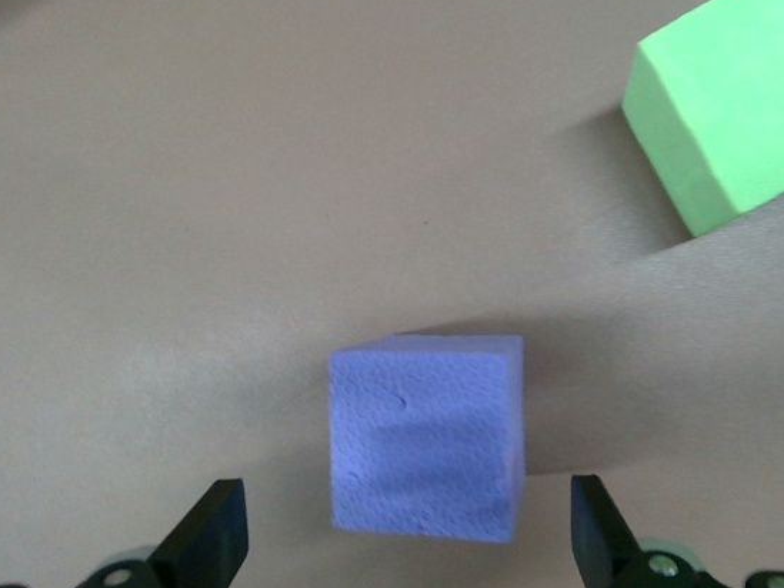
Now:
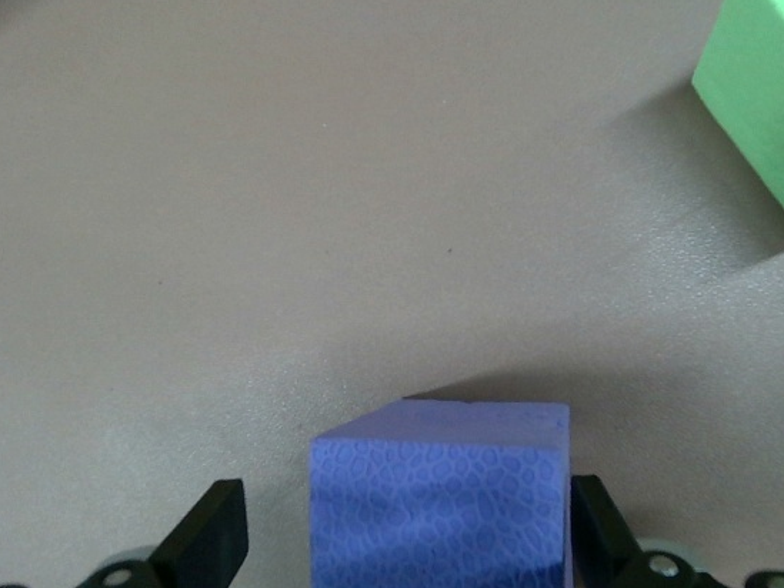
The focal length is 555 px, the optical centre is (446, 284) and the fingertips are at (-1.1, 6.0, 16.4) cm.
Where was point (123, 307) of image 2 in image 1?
[153, 246]
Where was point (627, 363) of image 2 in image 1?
[552, 320]
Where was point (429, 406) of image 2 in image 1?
[413, 337]
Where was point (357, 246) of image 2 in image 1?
[352, 212]
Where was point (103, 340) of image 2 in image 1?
[135, 272]
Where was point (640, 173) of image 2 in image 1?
[577, 175]
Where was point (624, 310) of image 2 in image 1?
[555, 280]
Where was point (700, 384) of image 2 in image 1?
[605, 340]
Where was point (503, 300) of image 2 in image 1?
[464, 265]
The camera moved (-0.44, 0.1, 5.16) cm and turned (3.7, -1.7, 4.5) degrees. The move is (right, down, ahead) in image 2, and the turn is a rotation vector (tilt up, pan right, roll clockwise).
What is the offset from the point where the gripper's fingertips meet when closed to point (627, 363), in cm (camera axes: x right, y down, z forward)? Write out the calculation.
In image 1: (552, 320)
Lens distortion: small
Corrected for the turn = (552, 320) rotated by (-3.7, 1.7, -4.5) degrees = (574, 347)
Parallax in x = 574 - 627 = -53 px
Pixels from centre = 574 - 446 = 128 px
Depth = (focal length * move right - pixels from centre * move ahead) / parallax = (555 * (-0.44) - 128 * 5.16) / (-53) = (-244.2 - 660.48) / (-53) = -904.68 / (-53) = 17.1 cm
Right of the camera = (x - centre x) * depth / focal length = (627 - 446) * 17.1 / 555 = 5.6 cm
Down from the camera = (y - centre y) * depth / focal length = (363 - 284) * 17.1 / 555 = 2.4 cm
Offset = (right, down, depth) - fingertips = (5.6, 2.4, 17.1) - (-1.1, 6.0, 16.4) = (6.7, -3.6, 0.7) cm
Between the fingers? no
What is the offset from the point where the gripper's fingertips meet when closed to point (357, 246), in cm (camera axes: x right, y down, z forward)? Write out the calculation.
In image 1: (352, 212)
Lens distortion: small
Corrected for the turn = (352, 212) rotated by (-3.7, 1.7, -4.5) degrees = (365, 255)
Parallax in y = 255 - 246 = 9 px, too small to triangulate
Depth by eye ≈ 19.7 cm
Right of the camera = (x - centre x) * depth / focal length = (357 - 446) * 19.7 / 555 = -3.2 cm
Down from the camera = (y - centre y) * depth / focal length = (246 - 284) * 19.7 / 555 = -1.3 cm
Offset = (right, down, depth) - fingertips = (-3.2, -1.3, 19.7) - (-1.1, 6.0, 16.4) = (-2.1, -7.3, 3.3) cm
Between the fingers? no
